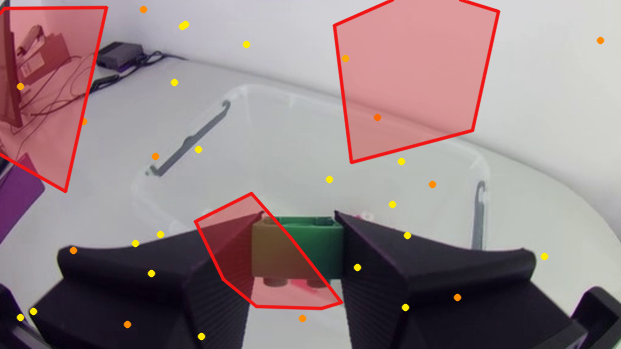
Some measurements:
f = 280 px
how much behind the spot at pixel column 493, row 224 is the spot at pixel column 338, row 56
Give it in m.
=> 0.155 metres
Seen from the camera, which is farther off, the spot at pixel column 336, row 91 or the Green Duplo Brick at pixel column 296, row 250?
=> the spot at pixel column 336, row 91
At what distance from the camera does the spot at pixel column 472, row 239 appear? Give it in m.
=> 0.186 metres
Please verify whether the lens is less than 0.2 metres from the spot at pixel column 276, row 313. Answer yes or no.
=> no
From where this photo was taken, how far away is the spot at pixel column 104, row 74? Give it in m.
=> 0.727 metres
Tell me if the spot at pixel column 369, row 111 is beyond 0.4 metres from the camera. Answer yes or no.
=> yes
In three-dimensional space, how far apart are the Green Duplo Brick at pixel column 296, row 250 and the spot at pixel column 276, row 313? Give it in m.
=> 0.252 metres
